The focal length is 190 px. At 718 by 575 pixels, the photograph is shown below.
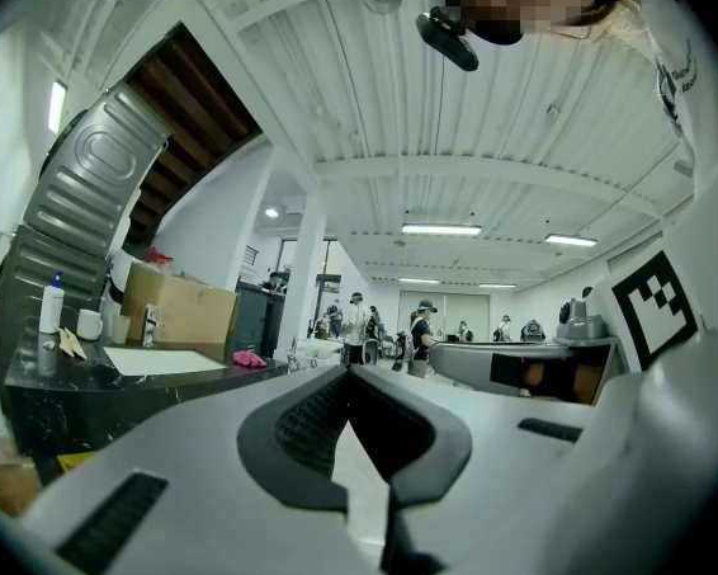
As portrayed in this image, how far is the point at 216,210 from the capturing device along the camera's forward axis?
146.8 centimetres

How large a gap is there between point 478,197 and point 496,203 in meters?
0.335

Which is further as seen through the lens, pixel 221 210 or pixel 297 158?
pixel 297 158

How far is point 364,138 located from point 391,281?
339.8cm

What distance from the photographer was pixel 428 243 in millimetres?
3764

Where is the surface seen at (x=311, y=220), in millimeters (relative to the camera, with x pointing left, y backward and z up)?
(579, -2213, 823)

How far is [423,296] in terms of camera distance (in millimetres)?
4796

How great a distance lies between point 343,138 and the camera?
5.470 ft

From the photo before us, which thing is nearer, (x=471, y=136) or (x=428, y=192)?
(x=471, y=136)

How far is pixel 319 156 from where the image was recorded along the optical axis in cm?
191.6

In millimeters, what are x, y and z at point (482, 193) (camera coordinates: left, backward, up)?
(-1712, -2221, 1250)

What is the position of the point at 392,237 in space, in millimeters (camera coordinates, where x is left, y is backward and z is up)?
(-664, -3658, 963)

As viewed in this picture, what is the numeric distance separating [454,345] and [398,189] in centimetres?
251.4

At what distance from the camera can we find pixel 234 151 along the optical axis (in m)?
1.419

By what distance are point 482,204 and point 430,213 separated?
802 millimetres

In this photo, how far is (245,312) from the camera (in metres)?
1.589

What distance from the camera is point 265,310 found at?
204.8 centimetres

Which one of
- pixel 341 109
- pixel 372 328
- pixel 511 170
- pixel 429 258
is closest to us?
pixel 341 109

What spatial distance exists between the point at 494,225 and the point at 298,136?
3.281 metres

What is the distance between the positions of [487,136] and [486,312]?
4.209m

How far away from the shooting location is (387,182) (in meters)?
2.284

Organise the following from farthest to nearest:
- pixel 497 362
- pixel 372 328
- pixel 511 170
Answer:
pixel 372 328 → pixel 511 170 → pixel 497 362

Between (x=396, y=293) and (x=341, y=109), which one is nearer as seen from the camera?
(x=341, y=109)
